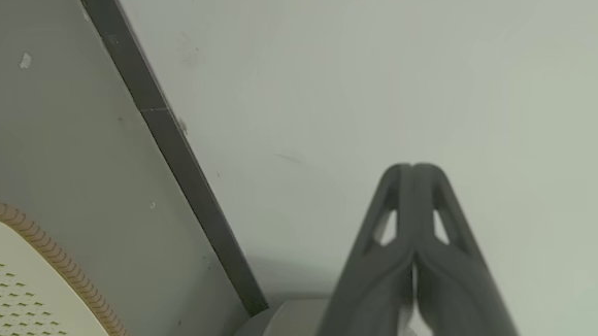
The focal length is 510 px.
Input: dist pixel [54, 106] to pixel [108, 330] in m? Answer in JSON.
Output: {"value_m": 0.264}
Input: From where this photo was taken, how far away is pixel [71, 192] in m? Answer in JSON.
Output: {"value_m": 0.648}
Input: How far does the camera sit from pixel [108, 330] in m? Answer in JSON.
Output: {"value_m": 0.509}
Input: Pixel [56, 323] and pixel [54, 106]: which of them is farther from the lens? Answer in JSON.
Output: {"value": "pixel [54, 106]"}
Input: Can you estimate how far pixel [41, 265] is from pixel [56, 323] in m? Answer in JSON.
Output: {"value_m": 0.067}
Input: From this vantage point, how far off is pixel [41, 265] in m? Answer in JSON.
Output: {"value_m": 0.458}
